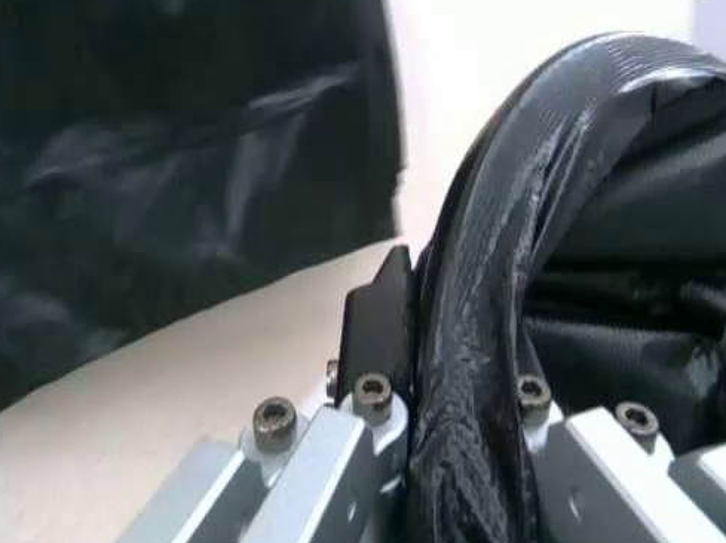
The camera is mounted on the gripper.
the surface at (368, 359) z-depth ... 103 mm
the surface at (267, 125) z-depth ... 312 mm
the surface at (192, 306) z-depth ... 304 mm
